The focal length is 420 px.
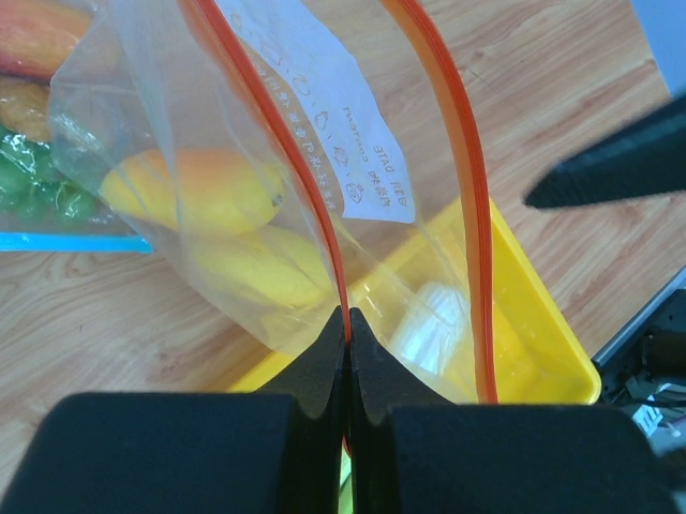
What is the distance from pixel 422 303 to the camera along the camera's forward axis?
375 millimetres

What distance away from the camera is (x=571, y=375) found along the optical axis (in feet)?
1.391

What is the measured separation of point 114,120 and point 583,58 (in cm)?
51.8

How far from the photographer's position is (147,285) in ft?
1.078

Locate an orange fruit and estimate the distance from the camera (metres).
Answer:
(205, 186), 0.266 metres

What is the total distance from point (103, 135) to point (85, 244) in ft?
0.256

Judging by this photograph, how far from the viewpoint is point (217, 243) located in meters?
0.289

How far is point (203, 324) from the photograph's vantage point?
0.342 metres

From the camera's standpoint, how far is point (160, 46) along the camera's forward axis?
0.282 meters

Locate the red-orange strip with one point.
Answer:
(295, 161)

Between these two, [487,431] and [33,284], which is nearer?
[487,431]

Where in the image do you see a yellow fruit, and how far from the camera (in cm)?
(256, 268), 29.7 cm

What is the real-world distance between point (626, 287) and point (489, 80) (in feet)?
1.004

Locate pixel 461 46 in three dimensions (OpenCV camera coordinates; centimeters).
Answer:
(11.8, -22.7, 44.0)

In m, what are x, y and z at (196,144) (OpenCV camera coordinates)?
(-0.101, -0.076, 0.273)

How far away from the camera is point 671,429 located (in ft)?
1.733

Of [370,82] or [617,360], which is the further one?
[617,360]

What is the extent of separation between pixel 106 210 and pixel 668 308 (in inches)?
24.85

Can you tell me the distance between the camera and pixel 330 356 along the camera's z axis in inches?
3.83

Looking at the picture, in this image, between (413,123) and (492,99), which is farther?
(492,99)
